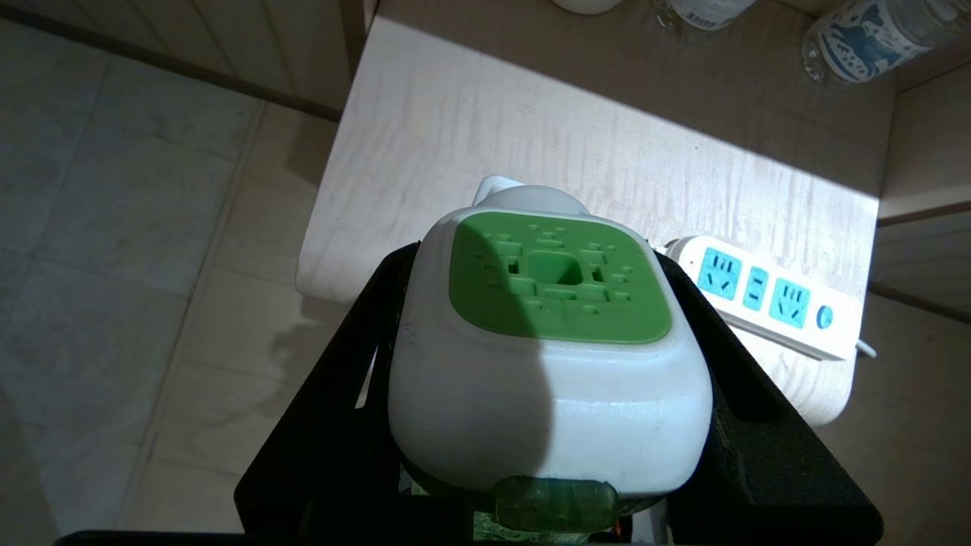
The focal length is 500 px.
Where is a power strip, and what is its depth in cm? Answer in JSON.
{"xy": [774, 302], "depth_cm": 37.9}
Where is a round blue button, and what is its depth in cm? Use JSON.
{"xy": [824, 317], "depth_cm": 38.7}
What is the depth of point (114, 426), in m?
1.008
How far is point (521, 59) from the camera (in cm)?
39.0
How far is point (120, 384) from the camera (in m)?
1.016
